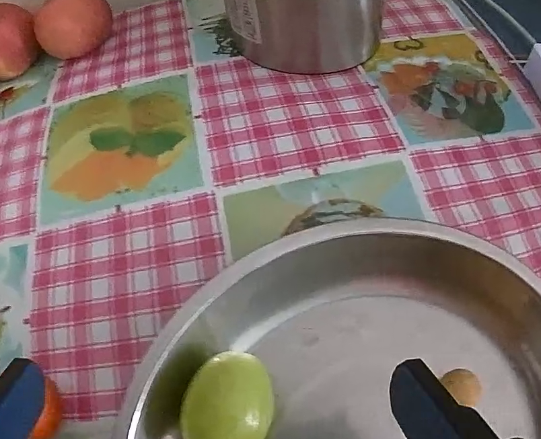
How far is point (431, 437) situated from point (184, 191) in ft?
0.65

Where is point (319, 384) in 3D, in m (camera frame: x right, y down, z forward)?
(0.025, 0.078, 0.187)

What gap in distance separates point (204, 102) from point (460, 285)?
203 millimetres

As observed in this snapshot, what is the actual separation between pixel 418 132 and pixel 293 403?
0.18 meters

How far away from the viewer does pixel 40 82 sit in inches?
12.66

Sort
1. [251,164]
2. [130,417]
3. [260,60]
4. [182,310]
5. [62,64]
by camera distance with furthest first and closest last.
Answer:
1. [62,64]
2. [260,60]
3. [251,164]
4. [182,310]
5. [130,417]

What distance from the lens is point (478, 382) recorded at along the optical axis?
0.16 metres

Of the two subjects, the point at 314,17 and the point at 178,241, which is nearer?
the point at 178,241

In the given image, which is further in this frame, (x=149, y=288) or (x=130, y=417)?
(x=149, y=288)

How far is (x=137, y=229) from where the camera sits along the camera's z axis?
0.23 m

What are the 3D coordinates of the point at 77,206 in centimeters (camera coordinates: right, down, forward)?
(-12.4, -1.0, 24.5)

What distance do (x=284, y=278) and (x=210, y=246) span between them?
55mm

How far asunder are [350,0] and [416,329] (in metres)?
0.21

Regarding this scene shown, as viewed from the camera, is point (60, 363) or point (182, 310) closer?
point (182, 310)

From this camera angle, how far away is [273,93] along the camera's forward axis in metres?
0.28

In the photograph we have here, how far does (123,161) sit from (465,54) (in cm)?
28.2

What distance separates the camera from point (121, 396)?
0.19 metres

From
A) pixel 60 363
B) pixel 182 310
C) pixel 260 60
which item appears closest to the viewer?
pixel 182 310

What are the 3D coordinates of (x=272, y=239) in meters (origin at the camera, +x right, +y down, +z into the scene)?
(0.001, 0.011, 0.227)

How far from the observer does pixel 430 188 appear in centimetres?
23.6

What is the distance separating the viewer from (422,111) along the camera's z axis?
0.872 ft

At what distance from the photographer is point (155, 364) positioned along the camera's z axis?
0.16m

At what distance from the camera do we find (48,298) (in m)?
0.21
